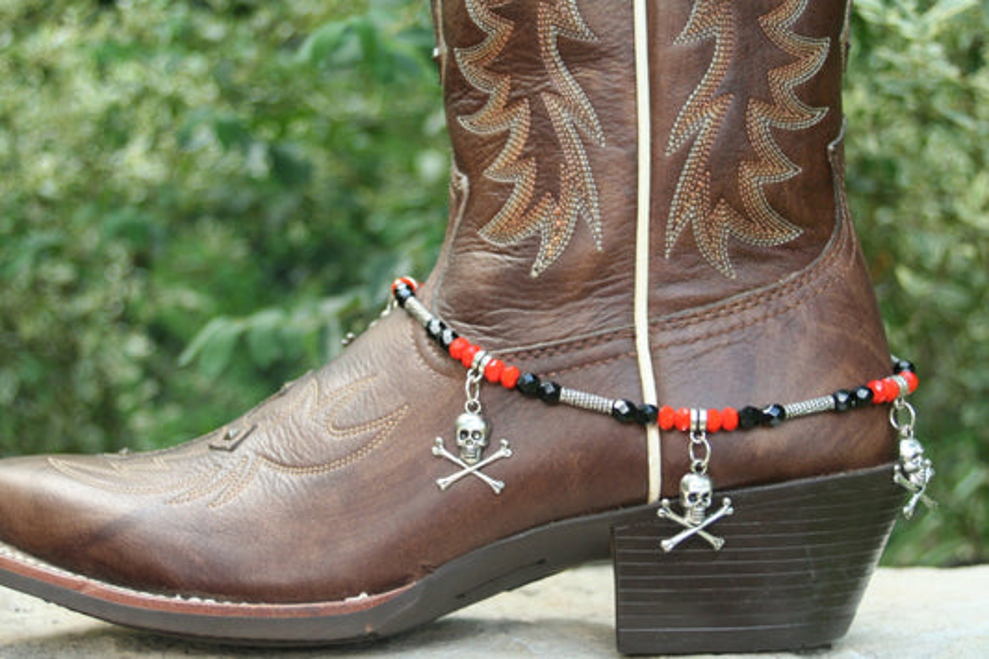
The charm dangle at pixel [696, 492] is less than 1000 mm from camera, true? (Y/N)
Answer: Y.
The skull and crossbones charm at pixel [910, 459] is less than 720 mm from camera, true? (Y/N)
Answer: Y.
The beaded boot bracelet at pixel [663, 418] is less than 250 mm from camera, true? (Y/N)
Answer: N.
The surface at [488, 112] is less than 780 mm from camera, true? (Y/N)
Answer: Y.
